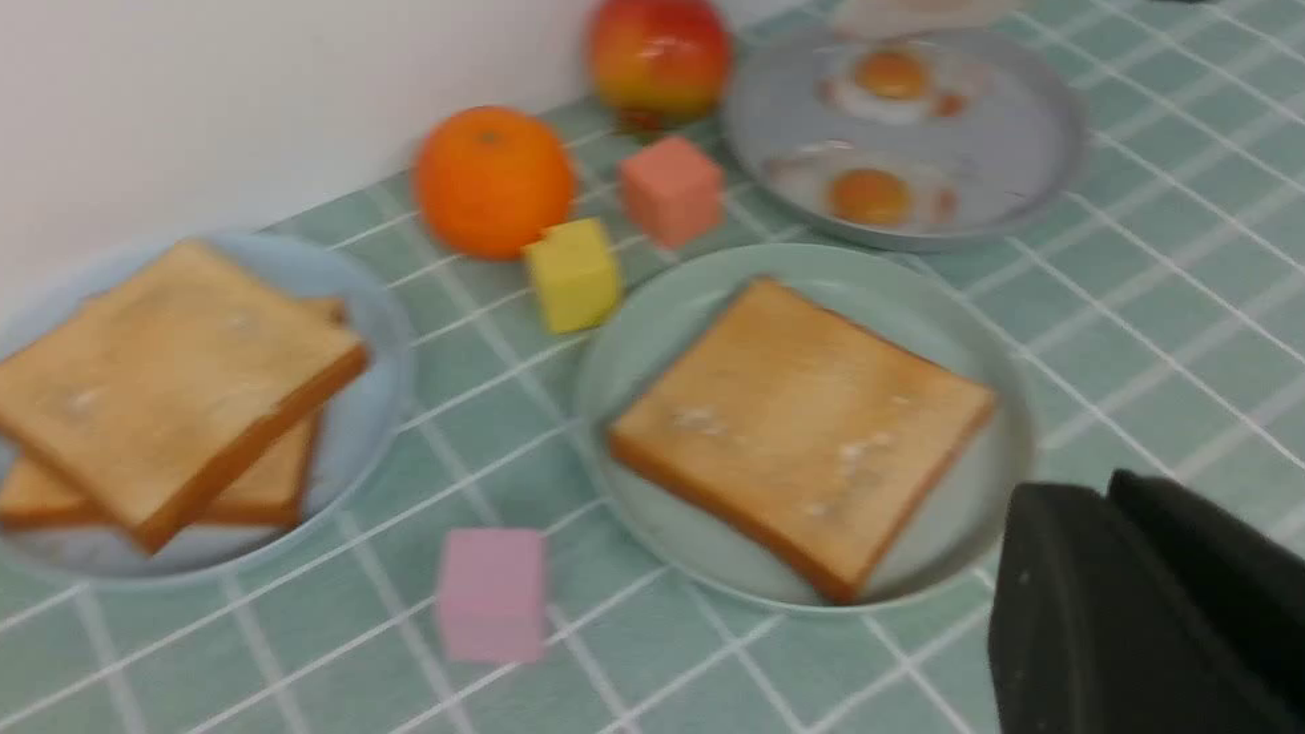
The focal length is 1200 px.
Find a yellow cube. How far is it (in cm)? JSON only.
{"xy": [571, 263], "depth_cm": 53.0}
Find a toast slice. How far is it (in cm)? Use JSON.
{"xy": [801, 426], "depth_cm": 47.9}
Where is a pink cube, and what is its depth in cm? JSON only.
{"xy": [494, 556], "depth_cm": 42.3}
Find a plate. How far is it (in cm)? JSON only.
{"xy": [878, 293], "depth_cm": 56.7}
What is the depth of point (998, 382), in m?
0.520
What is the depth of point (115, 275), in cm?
55.1
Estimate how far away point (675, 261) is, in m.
0.587
